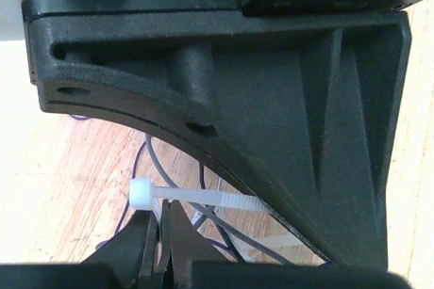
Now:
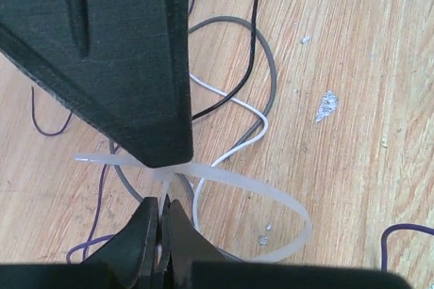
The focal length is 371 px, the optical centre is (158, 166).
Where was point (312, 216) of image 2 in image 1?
hidden
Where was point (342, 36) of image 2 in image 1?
hidden
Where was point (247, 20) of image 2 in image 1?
hidden
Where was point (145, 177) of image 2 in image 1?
[182, 163]
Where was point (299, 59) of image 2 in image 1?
hidden
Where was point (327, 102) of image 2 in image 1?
hidden
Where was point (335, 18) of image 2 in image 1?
hidden
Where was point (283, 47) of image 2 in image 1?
hidden
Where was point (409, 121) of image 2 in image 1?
out of view
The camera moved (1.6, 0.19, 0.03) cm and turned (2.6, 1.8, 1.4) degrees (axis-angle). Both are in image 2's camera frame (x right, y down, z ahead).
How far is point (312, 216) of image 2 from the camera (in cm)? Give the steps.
In image 1: hidden, so can't triangulate
Depth ≈ 17.4 cm
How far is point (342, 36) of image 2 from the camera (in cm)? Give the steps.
In image 1: hidden, so can't triangulate
Depth ≈ 19.7 cm
